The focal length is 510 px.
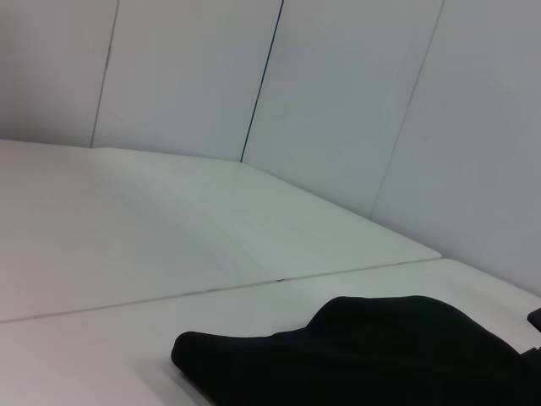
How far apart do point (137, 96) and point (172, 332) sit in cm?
64.4

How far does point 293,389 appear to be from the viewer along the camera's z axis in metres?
0.369

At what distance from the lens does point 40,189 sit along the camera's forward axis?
0.666 m

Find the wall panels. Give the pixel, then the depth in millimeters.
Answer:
(355, 94), 1036 millimeters

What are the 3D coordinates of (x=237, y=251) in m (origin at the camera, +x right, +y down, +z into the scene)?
(-0.035, 0.057, 0.639)

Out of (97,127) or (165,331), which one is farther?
(97,127)

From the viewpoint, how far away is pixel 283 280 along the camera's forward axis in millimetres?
594

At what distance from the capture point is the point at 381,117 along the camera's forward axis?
1.002 m

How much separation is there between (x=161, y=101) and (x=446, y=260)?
0.601m

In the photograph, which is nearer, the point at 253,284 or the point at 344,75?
the point at 253,284

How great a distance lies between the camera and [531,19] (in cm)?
83.3

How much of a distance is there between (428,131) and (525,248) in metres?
0.260

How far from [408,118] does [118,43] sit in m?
0.539

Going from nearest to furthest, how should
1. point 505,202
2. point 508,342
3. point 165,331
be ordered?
1. point 165,331
2. point 508,342
3. point 505,202

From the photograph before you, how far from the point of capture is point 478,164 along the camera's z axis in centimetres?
89.0

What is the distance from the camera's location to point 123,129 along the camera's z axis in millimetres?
967

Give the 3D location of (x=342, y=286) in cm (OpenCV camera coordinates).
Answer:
(9.4, 9.8, 62.5)

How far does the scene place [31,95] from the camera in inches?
32.80
